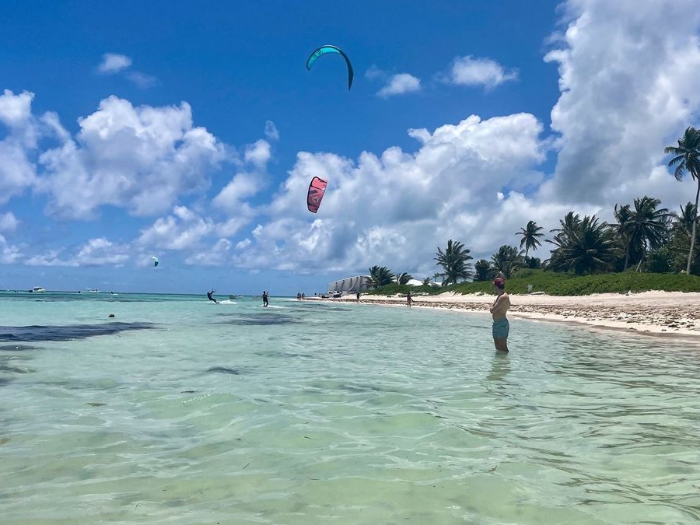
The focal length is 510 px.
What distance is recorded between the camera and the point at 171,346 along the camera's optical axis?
624 inches

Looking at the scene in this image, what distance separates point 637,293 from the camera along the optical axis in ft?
143

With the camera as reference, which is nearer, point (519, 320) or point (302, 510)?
point (302, 510)

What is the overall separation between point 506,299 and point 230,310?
1531 inches

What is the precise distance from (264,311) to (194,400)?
138 ft

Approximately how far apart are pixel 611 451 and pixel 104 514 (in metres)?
4.71

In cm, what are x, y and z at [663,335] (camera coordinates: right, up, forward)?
(1200, -280, 1918)

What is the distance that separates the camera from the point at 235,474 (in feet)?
15.0

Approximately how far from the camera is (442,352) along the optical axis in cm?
1460

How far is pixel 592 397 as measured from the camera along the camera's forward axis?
7.98 meters

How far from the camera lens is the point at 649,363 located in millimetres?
11778

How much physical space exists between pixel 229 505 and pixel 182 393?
477cm

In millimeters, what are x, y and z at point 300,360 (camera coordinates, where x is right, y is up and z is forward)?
(-1239, -2464, 12705)

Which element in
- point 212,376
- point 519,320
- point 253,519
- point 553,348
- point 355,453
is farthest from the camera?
point 519,320

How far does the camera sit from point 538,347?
624 inches

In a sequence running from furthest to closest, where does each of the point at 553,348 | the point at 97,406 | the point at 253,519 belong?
the point at 553,348 > the point at 97,406 > the point at 253,519

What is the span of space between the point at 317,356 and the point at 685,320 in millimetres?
21024

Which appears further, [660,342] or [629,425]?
[660,342]

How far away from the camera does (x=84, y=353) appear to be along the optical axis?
45.4 feet

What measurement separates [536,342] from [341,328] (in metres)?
10.8

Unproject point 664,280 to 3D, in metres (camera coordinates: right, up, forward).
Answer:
(27.59, -1.59, 43.97)

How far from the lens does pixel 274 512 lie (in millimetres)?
3748
